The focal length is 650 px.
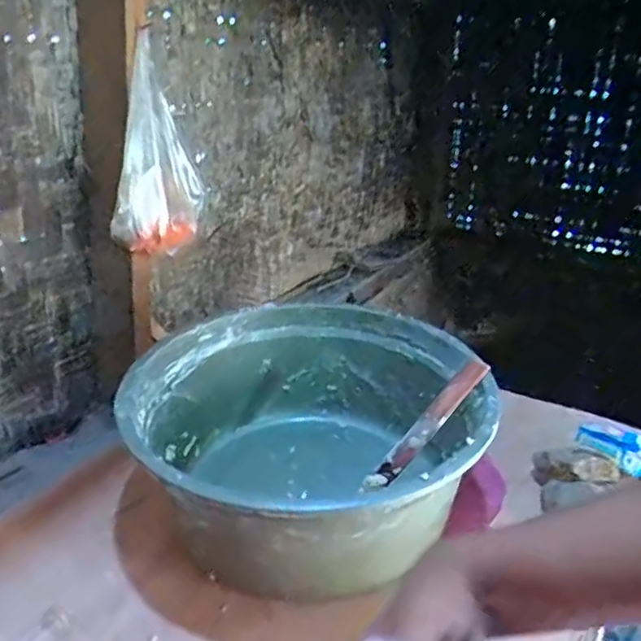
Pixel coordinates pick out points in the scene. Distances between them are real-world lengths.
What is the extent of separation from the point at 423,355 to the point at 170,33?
0.702 metres

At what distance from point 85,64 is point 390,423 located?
2.281 ft

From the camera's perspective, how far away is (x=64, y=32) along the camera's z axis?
931mm

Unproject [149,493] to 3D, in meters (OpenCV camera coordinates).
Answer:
(-0.186, 0.188, 0.706)

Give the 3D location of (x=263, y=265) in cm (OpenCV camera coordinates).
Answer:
(-13.1, -12.6, 149.2)

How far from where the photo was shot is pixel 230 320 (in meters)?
0.900

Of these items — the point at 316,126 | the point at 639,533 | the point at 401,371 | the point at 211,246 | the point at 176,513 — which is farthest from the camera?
the point at 316,126

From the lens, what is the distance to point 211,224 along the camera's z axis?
133.0 cm

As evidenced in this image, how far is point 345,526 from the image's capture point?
1.964 feet

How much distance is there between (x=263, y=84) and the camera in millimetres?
1373

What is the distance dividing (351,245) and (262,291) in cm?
52.0

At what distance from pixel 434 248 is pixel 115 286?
147.0cm

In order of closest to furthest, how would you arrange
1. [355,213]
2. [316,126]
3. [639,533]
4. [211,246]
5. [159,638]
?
[639,533] → [159,638] → [211,246] → [316,126] → [355,213]

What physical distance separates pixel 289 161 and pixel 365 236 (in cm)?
54.7

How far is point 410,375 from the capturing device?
2.921ft

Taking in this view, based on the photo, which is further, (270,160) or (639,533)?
(270,160)

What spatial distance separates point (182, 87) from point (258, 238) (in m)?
0.409

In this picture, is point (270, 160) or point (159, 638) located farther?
point (270, 160)

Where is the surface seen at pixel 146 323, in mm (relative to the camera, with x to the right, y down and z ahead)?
(-293, 5, 1099)

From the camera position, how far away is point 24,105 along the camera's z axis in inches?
35.77

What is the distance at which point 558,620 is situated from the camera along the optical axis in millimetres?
362

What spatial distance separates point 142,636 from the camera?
633 millimetres

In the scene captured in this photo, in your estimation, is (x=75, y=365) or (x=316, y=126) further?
(x=316, y=126)
